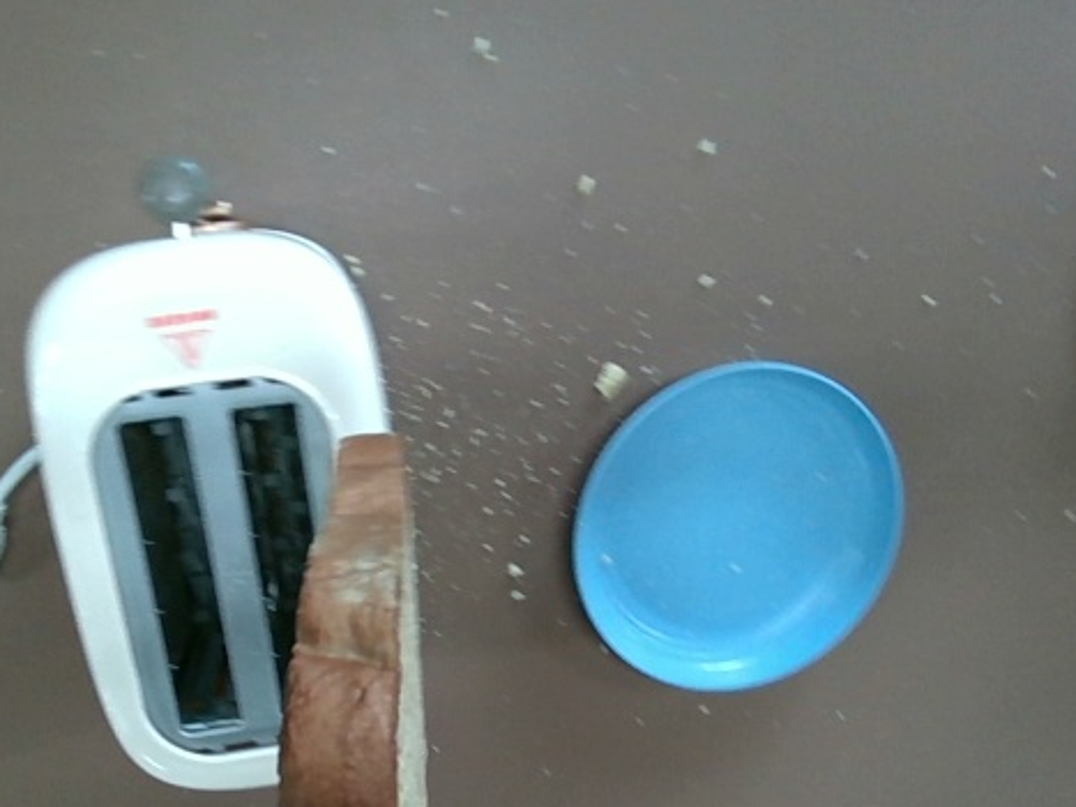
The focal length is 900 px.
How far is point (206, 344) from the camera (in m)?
0.312
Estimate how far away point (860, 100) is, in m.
0.471
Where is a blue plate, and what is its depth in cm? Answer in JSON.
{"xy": [740, 503], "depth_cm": 52.5}
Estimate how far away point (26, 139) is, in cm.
42.9
